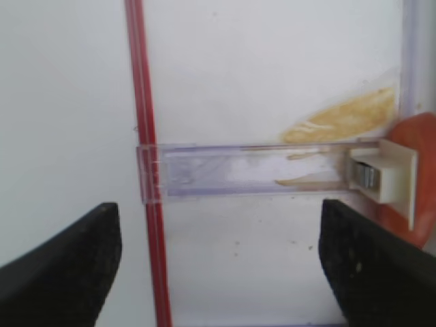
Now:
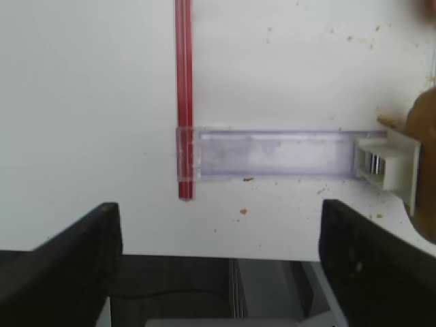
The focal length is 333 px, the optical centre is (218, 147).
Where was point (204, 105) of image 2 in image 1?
[178, 311]
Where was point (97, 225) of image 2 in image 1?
on the gripper
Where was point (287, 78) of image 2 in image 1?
[254, 285]
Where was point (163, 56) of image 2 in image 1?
[137, 273]
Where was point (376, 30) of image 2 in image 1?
hidden
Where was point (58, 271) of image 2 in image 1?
on the gripper
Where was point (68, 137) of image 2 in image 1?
out of view
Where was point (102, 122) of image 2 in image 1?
out of view
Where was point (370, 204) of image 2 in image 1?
out of view
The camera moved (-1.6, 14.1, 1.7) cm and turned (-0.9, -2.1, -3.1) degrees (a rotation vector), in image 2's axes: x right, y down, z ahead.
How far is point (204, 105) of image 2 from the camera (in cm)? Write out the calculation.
Match in image 1: (178, 311)
Lens distortion: small
Corrected for the turn = (178, 311) rotated by (0.9, 2.1, 3.1) degrees = (182, 302)
Disparity in y = 302 − 105 = 197 px
Pixels from centre = 302 − 147 = 155 px
Depth = (focal length × move down − pixels from centre × move ahead) ÷ disparity = (333 × 14.1 − 155 × 1.7) ÷ 197 = (4695.3 − 263.5) ÷ 197 = 4431.8 ÷ 197 = 22.5 cm
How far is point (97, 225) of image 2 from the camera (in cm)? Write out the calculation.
Match in image 1: it moves with the camera, so can't triangulate
Depth ≈ 10.0 cm
